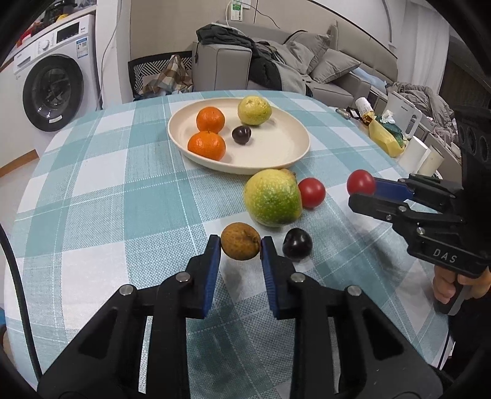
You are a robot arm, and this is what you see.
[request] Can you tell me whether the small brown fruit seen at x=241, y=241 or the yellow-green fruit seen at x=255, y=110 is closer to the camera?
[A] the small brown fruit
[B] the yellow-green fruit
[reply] [A]
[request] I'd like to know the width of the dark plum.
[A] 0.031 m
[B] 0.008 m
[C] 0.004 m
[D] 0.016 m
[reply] [A]
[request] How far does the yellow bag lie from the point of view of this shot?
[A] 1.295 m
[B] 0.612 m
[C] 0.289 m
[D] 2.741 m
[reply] [B]
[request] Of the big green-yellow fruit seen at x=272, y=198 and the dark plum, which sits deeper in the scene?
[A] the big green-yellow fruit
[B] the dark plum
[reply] [B]
